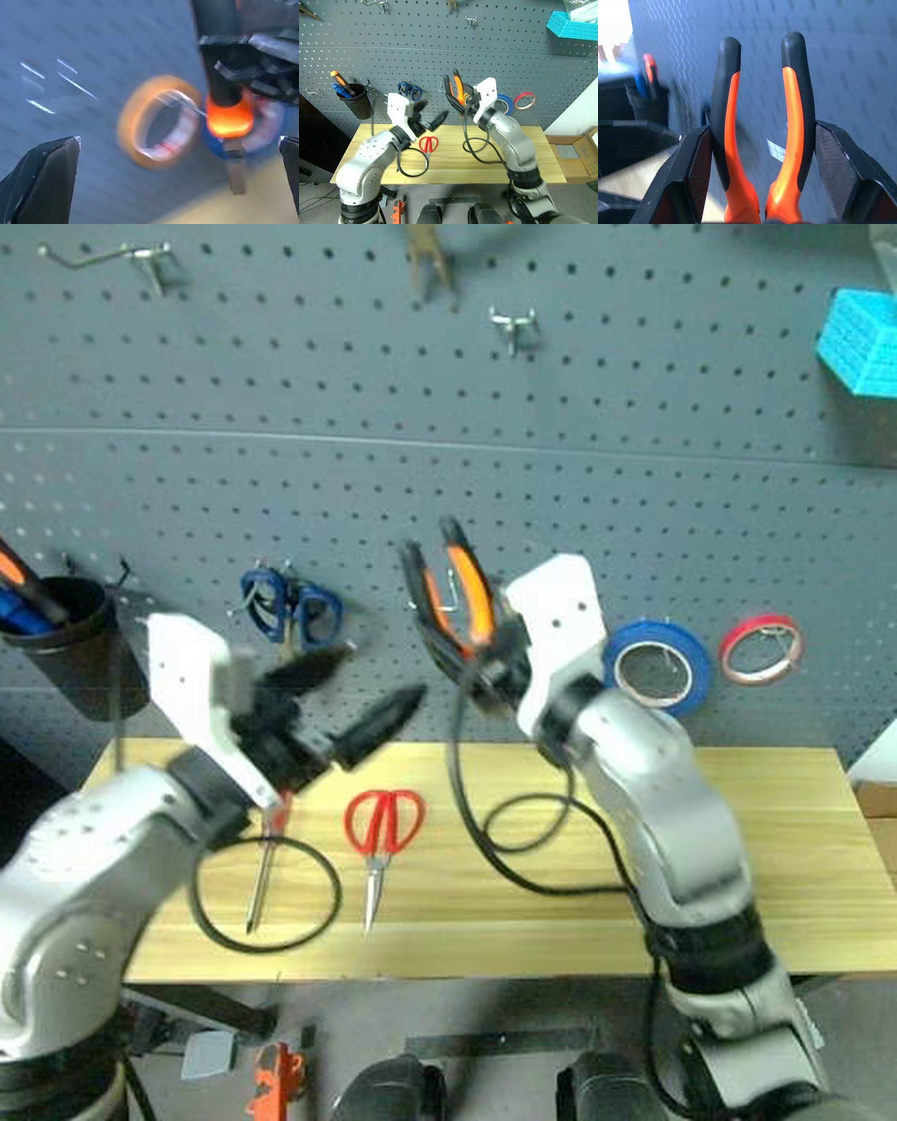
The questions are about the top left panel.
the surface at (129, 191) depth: 37.1 centimetres
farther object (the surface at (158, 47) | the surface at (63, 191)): the surface at (158, 47)
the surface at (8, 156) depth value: 25.1 centimetres
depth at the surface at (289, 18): 14.7 centimetres
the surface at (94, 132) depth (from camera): 29.1 centimetres
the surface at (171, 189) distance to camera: 42.4 centimetres
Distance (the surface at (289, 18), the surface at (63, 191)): 13.2 centimetres
